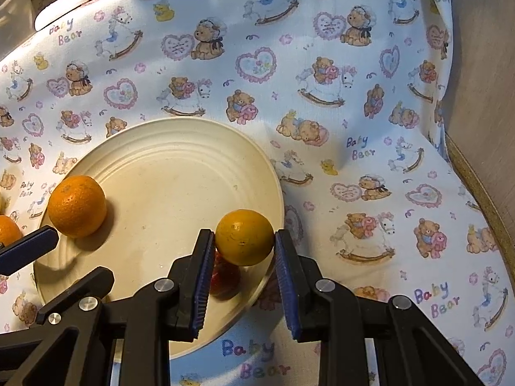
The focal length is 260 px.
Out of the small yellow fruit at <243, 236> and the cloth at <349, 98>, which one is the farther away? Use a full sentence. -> Given the small yellow fruit at <243, 236> and the cloth at <349, 98>, the farther one from the lens is the cloth.
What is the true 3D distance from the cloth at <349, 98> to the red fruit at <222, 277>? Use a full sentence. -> The Euclidean distance from the cloth at <349, 98> to the red fruit at <222, 277> measures 17.8 cm.
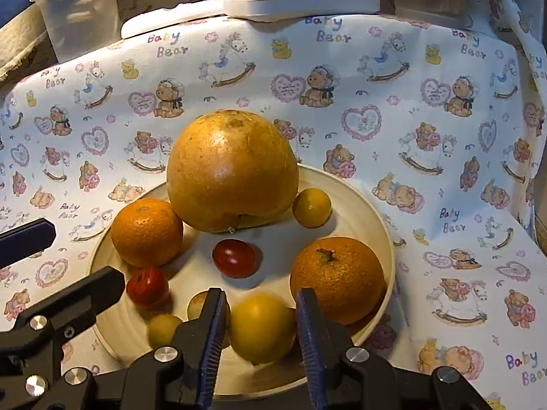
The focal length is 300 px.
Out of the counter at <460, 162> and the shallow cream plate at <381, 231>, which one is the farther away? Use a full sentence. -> Given the counter at <460, 162> and the shallow cream plate at <381, 231>, the farther one from the lens is the counter.
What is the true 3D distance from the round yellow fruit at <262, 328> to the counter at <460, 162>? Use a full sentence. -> The Euclidean distance from the round yellow fruit at <262, 328> to the counter at <460, 162> measures 23.0 cm.
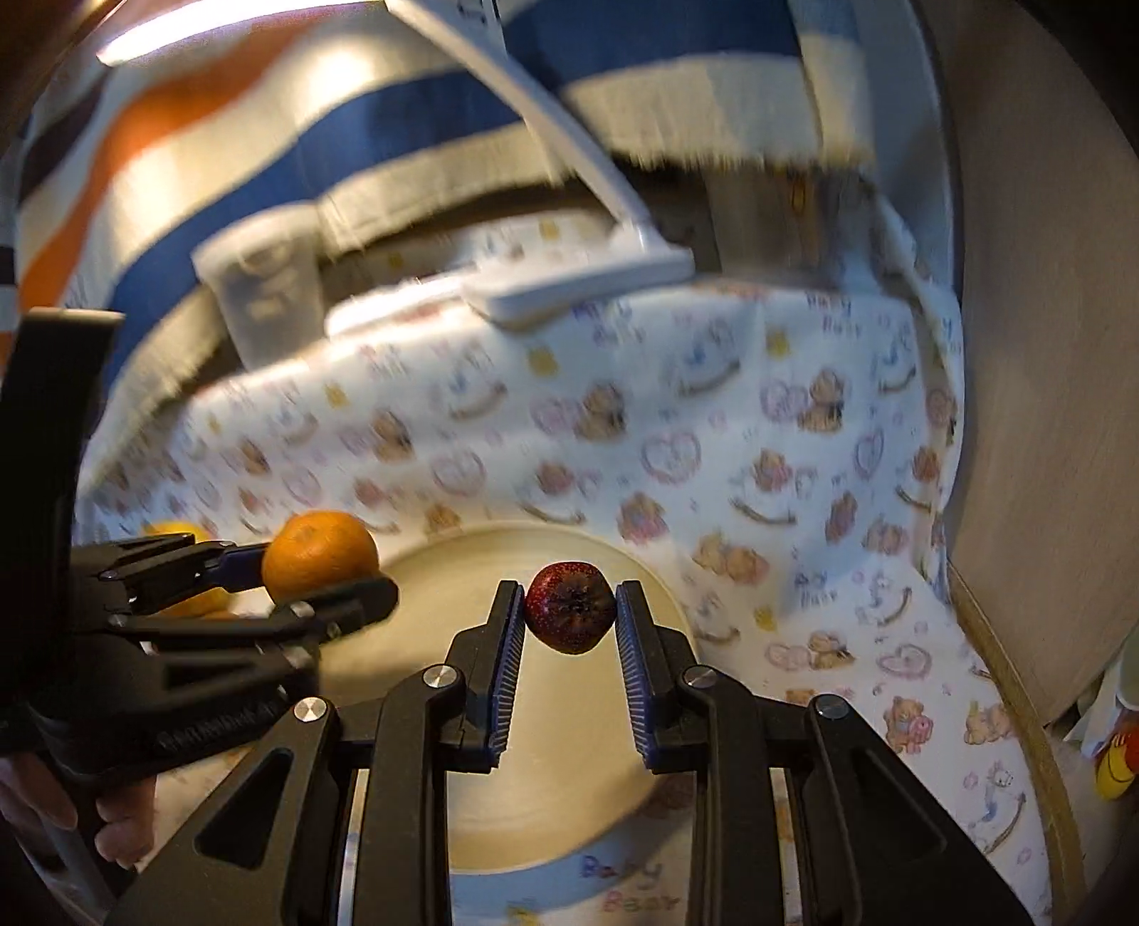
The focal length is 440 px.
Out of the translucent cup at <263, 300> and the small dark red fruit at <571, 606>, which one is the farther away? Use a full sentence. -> Given the translucent cup at <263, 300> and the small dark red fruit at <571, 606>, the farther one from the lens is the translucent cup.
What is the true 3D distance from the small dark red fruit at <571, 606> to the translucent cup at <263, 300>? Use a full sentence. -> The Euclidean distance from the small dark red fruit at <571, 606> to the translucent cup at <263, 300> measures 28.5 cm.
